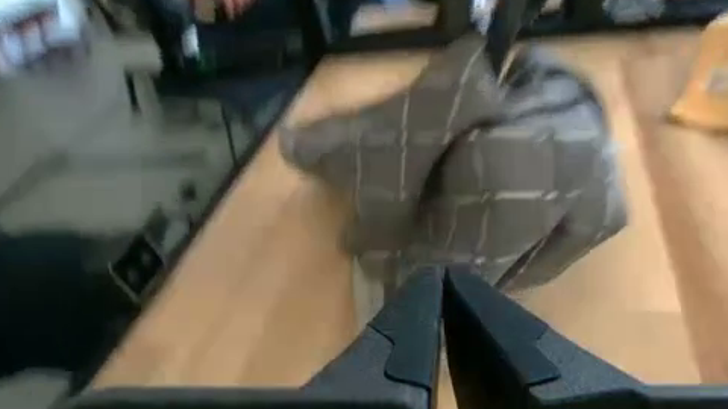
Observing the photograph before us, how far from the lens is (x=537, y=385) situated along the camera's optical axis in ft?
0.18

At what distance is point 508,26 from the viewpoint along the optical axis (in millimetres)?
242

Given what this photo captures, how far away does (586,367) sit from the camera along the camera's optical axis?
0.197 feet

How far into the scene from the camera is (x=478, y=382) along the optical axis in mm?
72

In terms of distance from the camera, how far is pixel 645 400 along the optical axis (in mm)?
33

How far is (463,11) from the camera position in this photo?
25.2cm

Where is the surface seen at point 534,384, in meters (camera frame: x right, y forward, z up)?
(0.020, 0.056, -0.021)

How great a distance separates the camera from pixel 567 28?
0.51 metres

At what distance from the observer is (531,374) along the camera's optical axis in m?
0.06

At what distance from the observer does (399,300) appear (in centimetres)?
8.4
